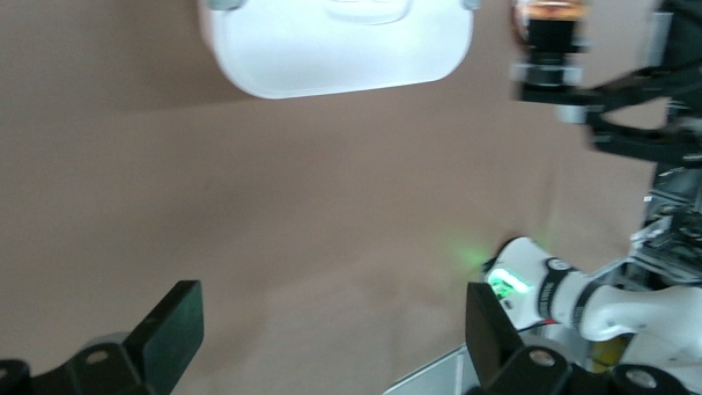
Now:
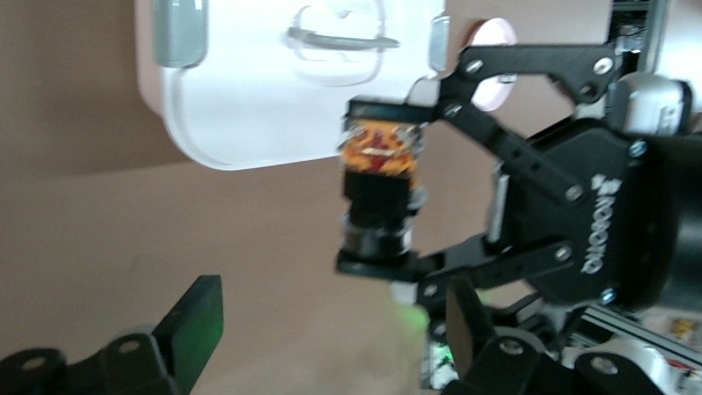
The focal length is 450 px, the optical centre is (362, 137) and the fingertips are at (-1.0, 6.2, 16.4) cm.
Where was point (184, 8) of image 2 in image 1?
out of view
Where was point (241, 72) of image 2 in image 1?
[278, 13]
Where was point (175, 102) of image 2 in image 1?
[224, 40]
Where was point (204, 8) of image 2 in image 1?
out of view
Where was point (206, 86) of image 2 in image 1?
[249, 25]
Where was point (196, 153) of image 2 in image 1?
[246, 84]
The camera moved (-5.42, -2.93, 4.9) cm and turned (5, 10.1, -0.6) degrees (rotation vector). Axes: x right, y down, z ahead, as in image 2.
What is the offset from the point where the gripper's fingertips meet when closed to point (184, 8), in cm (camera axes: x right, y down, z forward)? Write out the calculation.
Match in image 1: out of view, so can't triangulate
Depth ~ 31.9 cm
Right of the camera = (x - centre x) * depth / focal length = (184 - 362) * 31.9 / 450 = -12.6 cm
Down from the camera = (y - centre y) * depth / focal length = (8 - 137) * 31.9 / 450 = -9.1 cm
Offset = (right, down, depth) - fingertips = (-12.6, -9.1, 31.9) - (-1.0, 6.2, 16.4) = (-11.6, -15.3, 15.5) cm
Between the fingers? no
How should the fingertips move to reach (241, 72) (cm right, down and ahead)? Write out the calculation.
Match in image 1: (278, 13)
Lens distortion: small
With the camera's turn undone = (278, 13) rotated by (-5, -10.1, 0.6) degrees = (196, 48)
Disparity in x = 196 - 241 = -45 px
Pixels from centre = 196 - 362 = -166 px
Depth = (focal length * move right - pixels from centre * move ahead) / disparity = (450 * (-5.42) - (-166) * 4.9) / (-45) = (-2439 - (-813.4)) / (-45) = -1625.6 / (-45) = 36.1 cm
Right of the camera = (x - centre x) * depth / focal length = (241 - 362) * 36.1 / 450 = -9.7 cm
Down from the camera = (y - centre y) * depth / focal length = (72 - 137) * 36.1 / 450 = -5.2 cm
Offset = (right, down, depth) - fingertips = (-9.7, -5.2, 36.1) - (-1.0, 6.2, 16.4) = (-8.7, -11.4, 19.7) cm
Between the fingers? no
